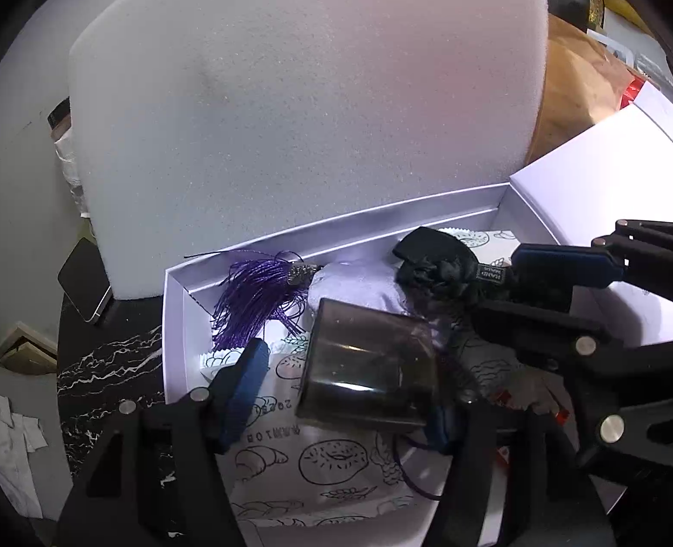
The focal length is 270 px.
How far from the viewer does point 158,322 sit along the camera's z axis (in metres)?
0.161

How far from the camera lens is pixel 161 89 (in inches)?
3.53

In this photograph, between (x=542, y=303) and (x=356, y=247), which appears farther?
(x=356, y=247)

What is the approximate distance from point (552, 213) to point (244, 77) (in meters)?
0.185

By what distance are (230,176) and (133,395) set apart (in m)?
0.164

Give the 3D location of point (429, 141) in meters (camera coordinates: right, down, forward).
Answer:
(0.047, -0.066, 0.116)

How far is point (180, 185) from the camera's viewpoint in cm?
12.3

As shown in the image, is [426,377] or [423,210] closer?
[426,377]

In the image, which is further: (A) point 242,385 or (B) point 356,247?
(B) point 356,247

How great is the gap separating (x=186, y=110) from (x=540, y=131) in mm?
201

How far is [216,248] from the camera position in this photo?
0.480 ft

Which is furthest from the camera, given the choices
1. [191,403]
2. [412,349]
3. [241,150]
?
[241,150]

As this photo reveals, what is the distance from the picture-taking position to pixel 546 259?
8.7 cm

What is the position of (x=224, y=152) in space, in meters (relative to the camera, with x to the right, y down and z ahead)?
(-0.056, -0.061, 0.115)

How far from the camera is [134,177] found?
0.383ft

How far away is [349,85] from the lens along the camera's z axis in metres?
0.098

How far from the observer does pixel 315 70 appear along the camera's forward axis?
0.093 metres

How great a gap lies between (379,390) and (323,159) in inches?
4.10

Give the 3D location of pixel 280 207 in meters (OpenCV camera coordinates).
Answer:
(-0.029, -0.035, 0.134)

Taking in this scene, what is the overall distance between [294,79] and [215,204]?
7.8 centimetres

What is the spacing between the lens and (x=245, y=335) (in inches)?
5.07

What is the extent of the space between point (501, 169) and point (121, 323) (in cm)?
29.5

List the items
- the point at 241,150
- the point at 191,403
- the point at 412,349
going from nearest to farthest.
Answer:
the point at 191,403 → the point at 412,349 → the point at 241,150
